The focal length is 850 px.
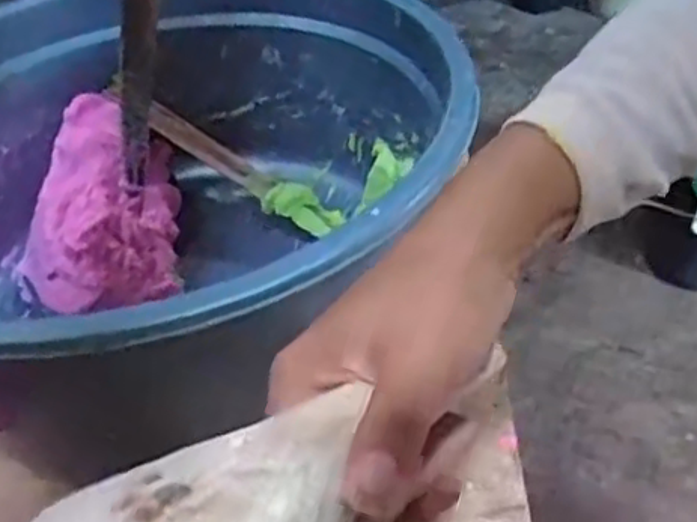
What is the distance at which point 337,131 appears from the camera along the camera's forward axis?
714 millimetres

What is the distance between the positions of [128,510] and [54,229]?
0.48m

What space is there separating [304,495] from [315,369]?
0.215ft

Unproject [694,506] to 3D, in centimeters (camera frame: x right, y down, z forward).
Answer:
(60.5, 42.7, 147.7)

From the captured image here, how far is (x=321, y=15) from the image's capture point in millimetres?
667

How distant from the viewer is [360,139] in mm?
696

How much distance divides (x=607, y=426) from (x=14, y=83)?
4.153 ft

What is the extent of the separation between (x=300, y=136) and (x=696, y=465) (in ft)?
3.78

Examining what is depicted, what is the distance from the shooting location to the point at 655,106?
30.1 cm

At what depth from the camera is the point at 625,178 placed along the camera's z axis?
0.31 m

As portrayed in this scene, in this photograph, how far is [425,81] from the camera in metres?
0.59

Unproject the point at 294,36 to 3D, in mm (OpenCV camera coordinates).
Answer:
(-43, -181, 681)

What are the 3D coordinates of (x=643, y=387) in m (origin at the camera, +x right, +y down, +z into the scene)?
(0.582, 0.248, 1.661)

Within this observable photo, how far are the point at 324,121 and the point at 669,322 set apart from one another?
1.27 metres

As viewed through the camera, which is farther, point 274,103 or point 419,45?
point 274,103

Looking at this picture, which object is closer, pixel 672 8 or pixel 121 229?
pixel 672 8

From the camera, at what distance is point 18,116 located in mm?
676

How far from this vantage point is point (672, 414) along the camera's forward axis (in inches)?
63.50

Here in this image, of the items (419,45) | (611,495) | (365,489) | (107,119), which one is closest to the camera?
(365,489)

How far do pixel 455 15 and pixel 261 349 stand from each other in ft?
7.83

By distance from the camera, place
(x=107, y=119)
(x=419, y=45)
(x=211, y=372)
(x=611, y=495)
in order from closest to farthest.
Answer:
(x=211, y=372) → (x=419, y=45) → (x=107, y=119) → (x=611, y=495)

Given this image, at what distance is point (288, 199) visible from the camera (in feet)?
2.14

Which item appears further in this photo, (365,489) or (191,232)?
(191,232)
